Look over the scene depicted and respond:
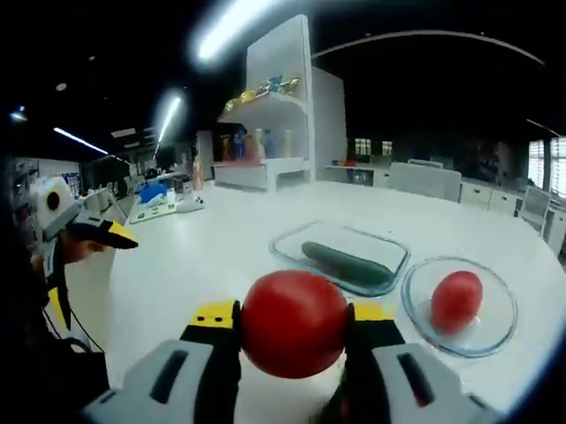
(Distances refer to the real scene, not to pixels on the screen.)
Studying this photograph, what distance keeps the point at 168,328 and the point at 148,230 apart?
483mm

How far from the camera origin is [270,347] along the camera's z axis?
0.072m

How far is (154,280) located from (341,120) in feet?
12.724

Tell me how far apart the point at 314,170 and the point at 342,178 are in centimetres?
186.8

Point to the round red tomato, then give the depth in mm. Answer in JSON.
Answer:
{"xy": [294, 323], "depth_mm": 75}

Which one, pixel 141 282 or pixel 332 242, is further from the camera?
pixel 332 242

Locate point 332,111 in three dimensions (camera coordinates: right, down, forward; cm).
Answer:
(75.4, -191.4, 307.2)

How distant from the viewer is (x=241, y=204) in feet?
2.555

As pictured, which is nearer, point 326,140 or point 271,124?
point 271,124

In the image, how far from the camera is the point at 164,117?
13.025 ft

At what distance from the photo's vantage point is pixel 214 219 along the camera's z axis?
1.973 ft

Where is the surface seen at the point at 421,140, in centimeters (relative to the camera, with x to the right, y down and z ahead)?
(241.1, -135.1, 265.8)

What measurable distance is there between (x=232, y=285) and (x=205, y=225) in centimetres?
32.7

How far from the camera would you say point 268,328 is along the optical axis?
0.076 metres

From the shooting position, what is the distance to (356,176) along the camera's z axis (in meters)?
2.794

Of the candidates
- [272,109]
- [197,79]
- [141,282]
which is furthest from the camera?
[197,79]

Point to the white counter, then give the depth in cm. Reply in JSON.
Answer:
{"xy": [221, 256], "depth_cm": 37.0}

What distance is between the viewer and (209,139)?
5.711 metres

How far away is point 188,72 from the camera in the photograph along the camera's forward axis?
2668 millimetres
